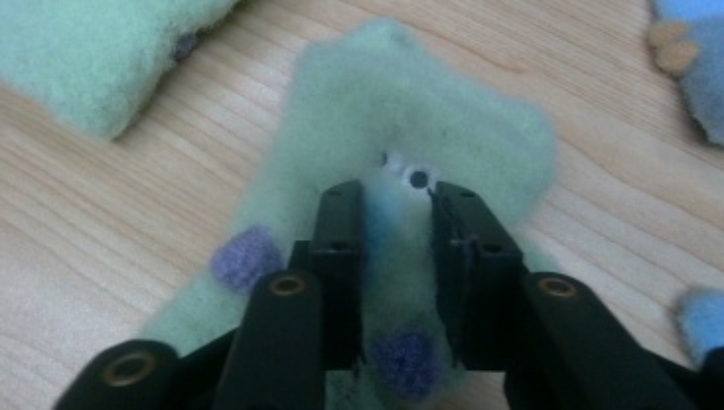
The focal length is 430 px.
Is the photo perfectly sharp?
No, it's a bit soft and hazy.

Tell me which of point x=553, y=263 and the point at pixel x=411, y=142 is more distant from the lens.
Point x=553, y=263 is the more distant one.

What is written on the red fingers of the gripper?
The fingers are black, not red, and show no clear writing.

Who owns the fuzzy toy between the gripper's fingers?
The photo can't show who owns it.

